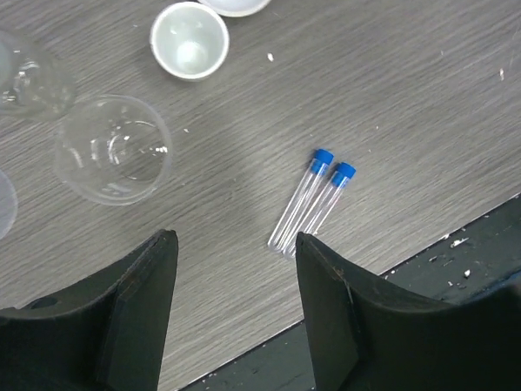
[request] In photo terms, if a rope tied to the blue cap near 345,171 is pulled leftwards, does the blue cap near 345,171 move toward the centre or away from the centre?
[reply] Toward the centre.
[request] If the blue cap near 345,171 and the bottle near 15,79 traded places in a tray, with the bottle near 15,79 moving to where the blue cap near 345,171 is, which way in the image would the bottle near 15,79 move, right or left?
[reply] Right.
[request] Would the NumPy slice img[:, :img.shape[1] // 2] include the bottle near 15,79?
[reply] Yes.
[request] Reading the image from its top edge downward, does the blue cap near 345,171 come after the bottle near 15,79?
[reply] Yes.
